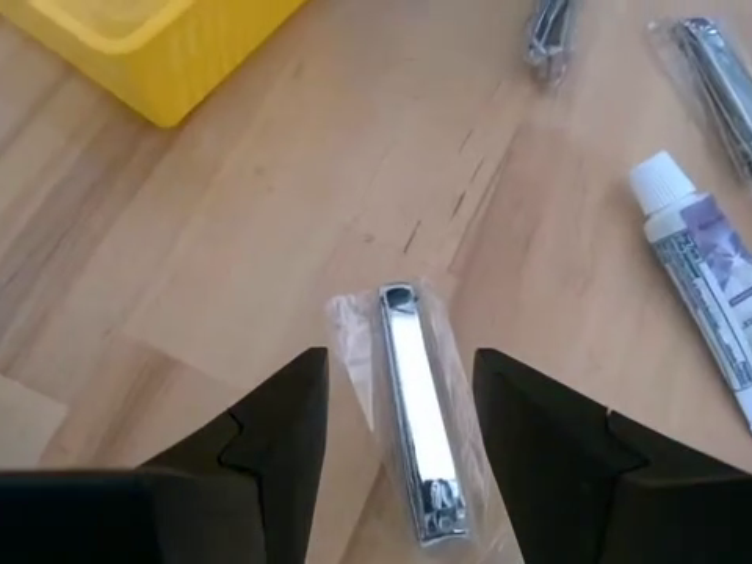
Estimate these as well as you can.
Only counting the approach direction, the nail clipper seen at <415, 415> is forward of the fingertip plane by 3cm.
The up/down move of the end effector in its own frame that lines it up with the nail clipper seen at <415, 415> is 3cm down.
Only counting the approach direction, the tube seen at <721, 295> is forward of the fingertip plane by 6cm.
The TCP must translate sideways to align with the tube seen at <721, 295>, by 11cm to the right.
